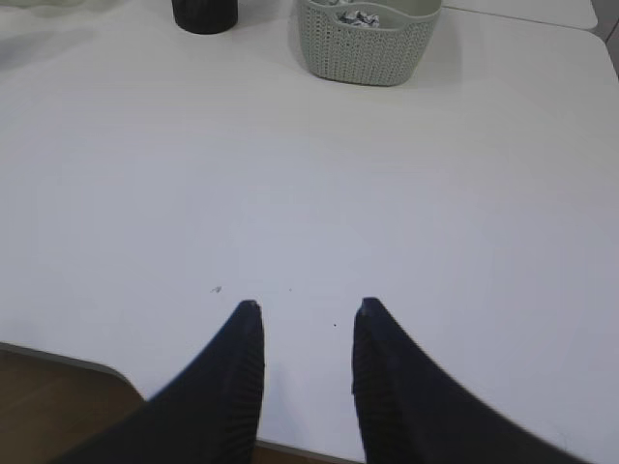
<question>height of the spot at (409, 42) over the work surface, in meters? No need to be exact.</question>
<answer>0.06</answer>
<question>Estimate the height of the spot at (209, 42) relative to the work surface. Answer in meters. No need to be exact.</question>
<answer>0.00</answer>
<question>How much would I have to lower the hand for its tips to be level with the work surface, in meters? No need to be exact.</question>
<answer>0.22</answer>
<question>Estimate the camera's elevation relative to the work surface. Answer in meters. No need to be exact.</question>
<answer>0.33</answer>
